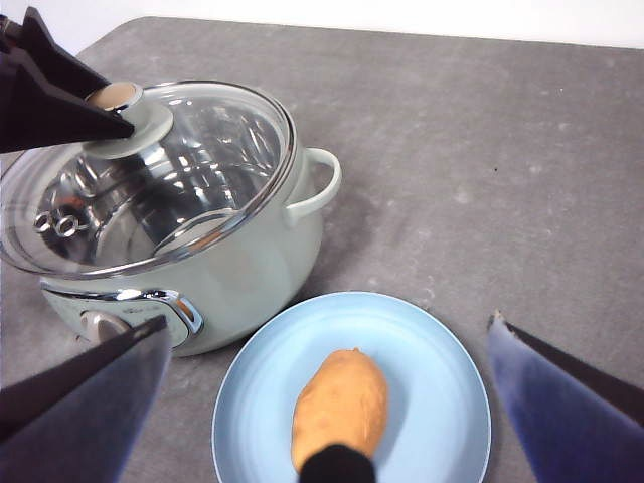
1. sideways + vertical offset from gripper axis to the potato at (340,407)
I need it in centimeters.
0.7 to the right / 13.6 down
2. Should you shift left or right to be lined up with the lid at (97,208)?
left
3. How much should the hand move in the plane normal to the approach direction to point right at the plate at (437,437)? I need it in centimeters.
7.7 to the right / 17.8 down
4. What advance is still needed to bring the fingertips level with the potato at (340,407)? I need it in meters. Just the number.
0.122
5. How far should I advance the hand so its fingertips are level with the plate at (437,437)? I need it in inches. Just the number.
5.4
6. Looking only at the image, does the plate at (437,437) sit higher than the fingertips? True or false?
false
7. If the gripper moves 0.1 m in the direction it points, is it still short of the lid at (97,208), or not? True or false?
true
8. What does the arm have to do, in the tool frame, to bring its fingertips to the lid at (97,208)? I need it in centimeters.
21.7 to the left / 5.5 down / 29.4 forward
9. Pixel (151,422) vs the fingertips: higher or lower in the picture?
lower
